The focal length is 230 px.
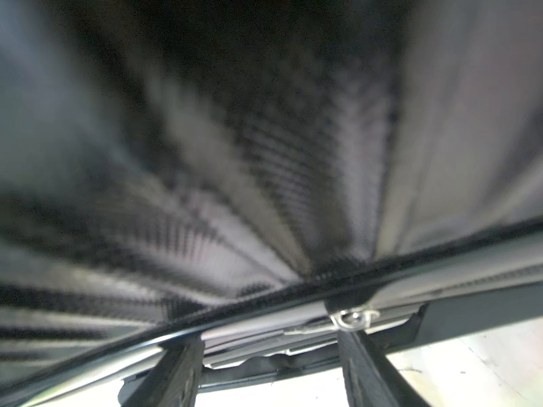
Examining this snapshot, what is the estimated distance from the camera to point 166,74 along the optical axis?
3.1 centimetres

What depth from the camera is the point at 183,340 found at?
0.08 meters

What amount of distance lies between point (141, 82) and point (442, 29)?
0.04m

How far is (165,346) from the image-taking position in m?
0.08

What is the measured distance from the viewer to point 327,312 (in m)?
0.08

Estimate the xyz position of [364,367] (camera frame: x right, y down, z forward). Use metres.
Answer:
(0.028, 0.047, 0.070)

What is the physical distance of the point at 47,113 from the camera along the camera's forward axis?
3.1 centimetres

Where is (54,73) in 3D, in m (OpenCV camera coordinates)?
(-0.028, -0.016, 0.029)

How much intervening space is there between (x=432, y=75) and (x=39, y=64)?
0.06 meters

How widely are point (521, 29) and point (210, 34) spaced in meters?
0.04

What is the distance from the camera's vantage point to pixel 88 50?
0.03 metres

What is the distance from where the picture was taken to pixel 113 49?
0.03 metres

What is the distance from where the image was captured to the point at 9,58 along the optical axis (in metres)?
0.03

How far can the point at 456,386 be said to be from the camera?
13.7cm

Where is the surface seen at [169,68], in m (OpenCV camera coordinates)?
(-0.014, -0.017, 0.030)
